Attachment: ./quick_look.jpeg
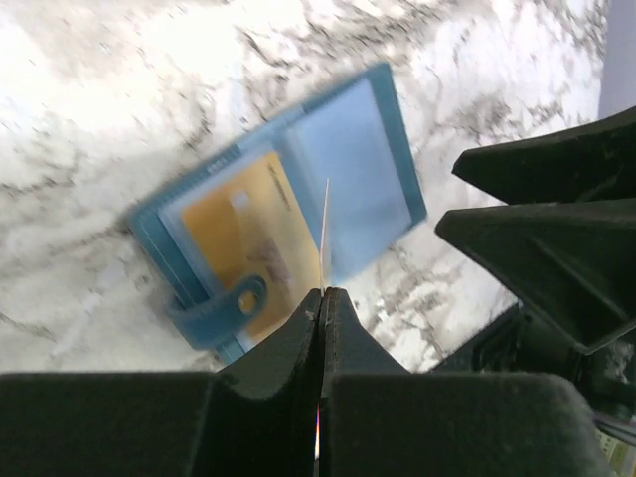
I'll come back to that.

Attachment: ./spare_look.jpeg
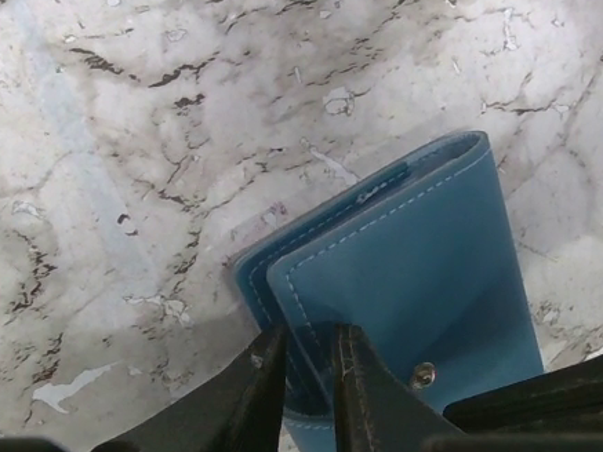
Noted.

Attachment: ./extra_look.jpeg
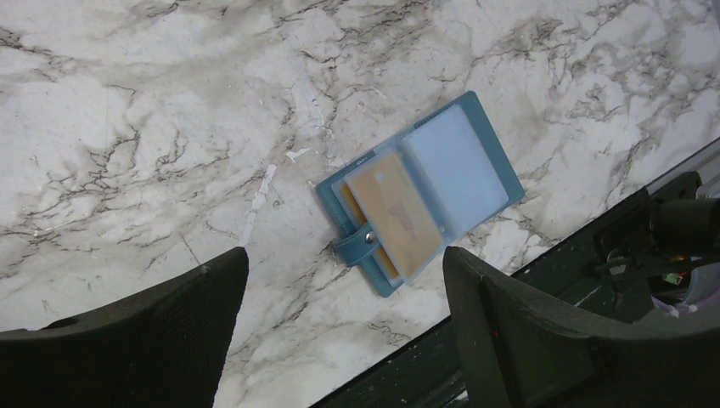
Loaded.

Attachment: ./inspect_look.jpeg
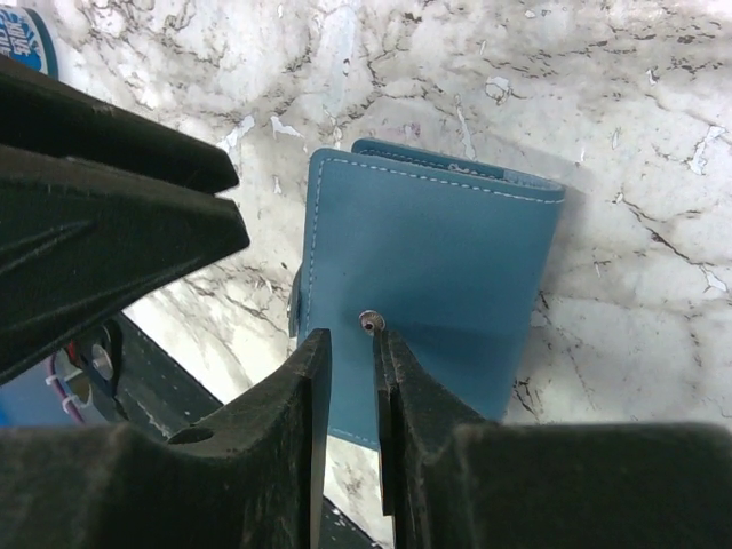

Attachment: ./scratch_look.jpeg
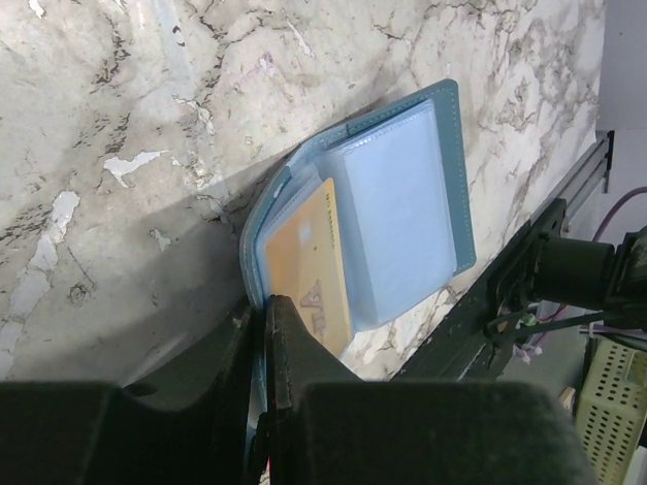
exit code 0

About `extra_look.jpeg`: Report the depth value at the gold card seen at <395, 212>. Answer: Its depth is about 28.2 centimetres.
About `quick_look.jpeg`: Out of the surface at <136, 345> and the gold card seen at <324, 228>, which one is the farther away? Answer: The gold card seen at <324, 228> is the farther one.
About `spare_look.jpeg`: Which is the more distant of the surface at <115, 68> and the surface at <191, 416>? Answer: The surface at <115, 68> is farther.
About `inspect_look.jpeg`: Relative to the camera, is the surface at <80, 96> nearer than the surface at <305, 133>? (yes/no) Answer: Yes
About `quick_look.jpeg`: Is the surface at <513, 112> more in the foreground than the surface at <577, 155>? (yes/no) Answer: No
